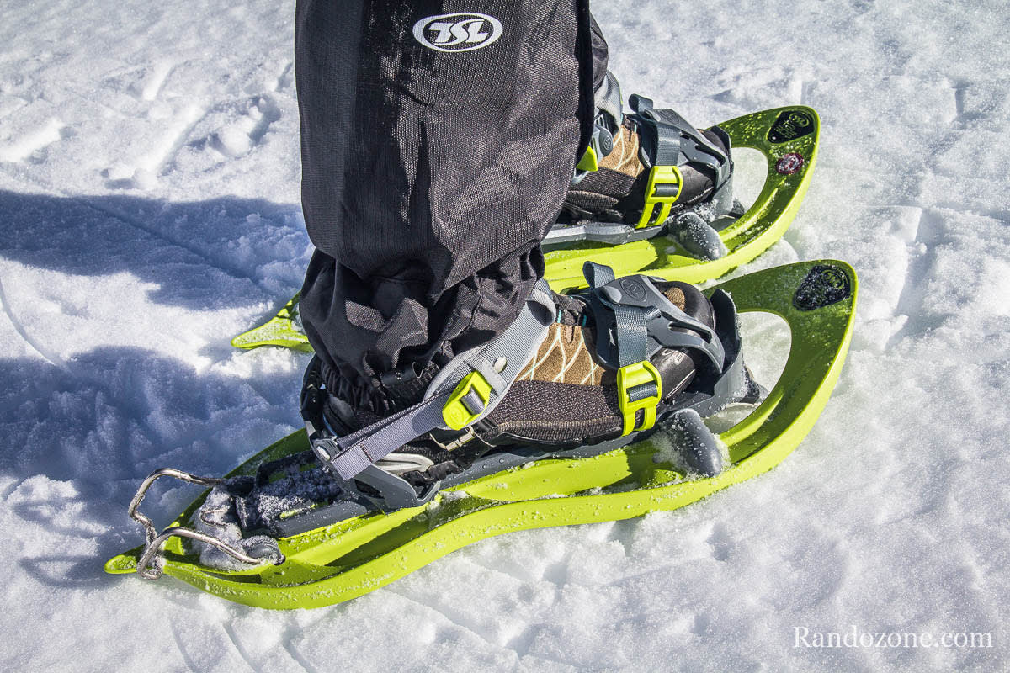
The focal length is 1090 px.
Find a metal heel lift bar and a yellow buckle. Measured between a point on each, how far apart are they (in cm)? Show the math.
Metal heel lift bar: at (156, 540), depth: about 77.3 cm
Yellow buckle: at (643, 404), depth: about 80.3 cm
Gap in the image plane: about 36.3 cm
Depth gap = 80.3 - 77.3 = 3.0 cm
Total distance = sqrt(gap in the image plane^2 + depth gap^2) = sqrt(36.3^2 + 3.0^2) = 36.4 cm
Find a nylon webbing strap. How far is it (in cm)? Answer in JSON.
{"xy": [441, 390], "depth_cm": 72.5}
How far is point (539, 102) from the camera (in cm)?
64.6
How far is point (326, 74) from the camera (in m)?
0.62
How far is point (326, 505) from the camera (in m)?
0.82
